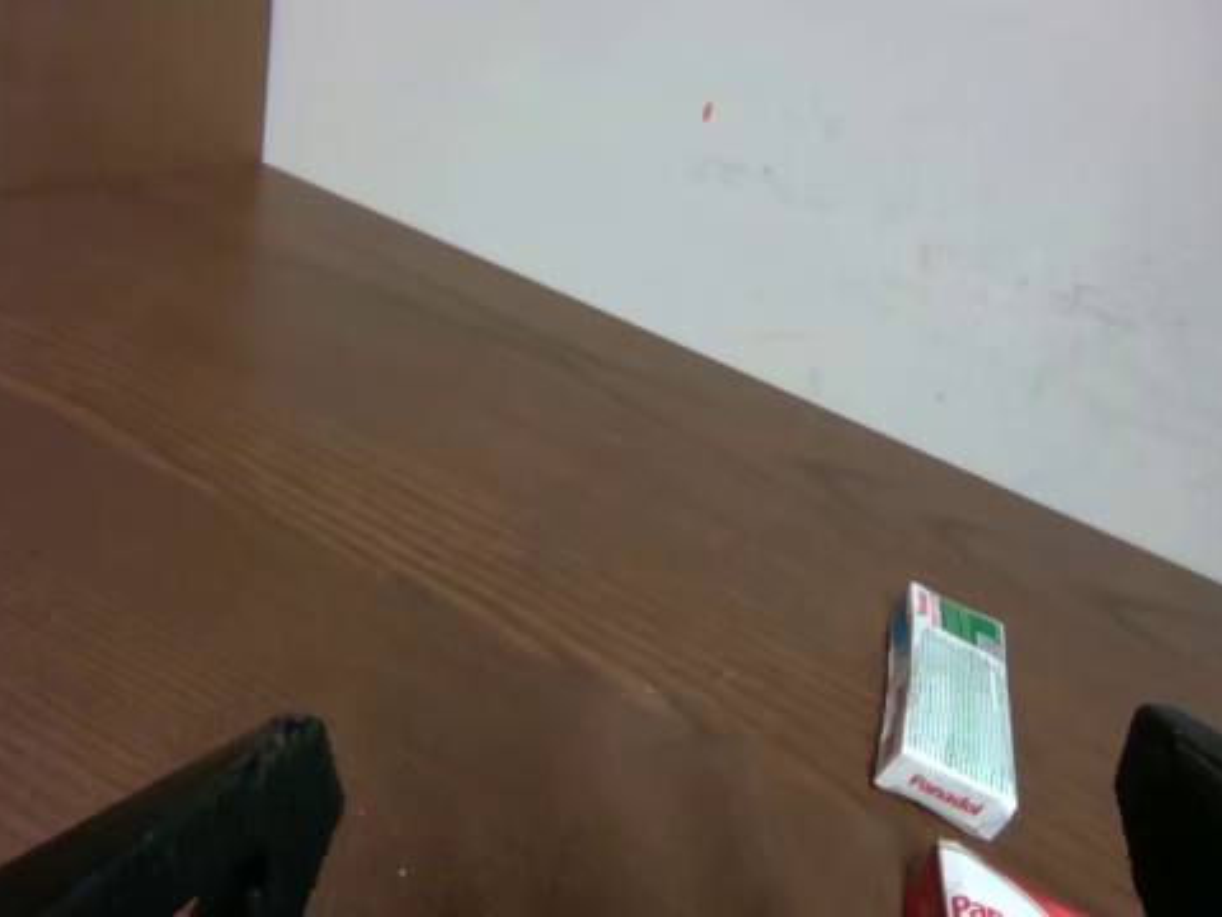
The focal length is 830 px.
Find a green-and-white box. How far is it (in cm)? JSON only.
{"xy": [948, 727], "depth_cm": 32.8}
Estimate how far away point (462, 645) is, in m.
0.33
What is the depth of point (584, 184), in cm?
61.6
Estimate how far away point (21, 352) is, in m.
0.39
